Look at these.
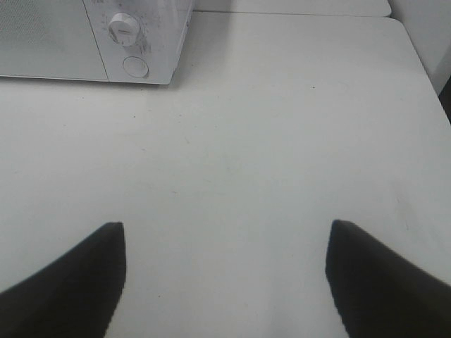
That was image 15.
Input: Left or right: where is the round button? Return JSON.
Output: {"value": "left"}
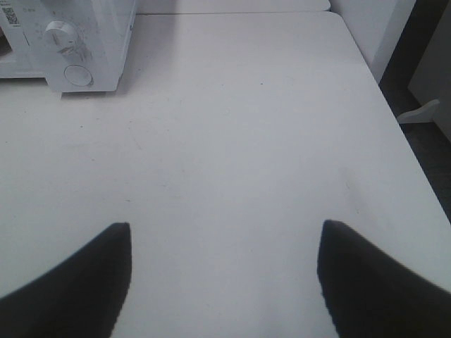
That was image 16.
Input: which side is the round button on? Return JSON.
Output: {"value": "left"}
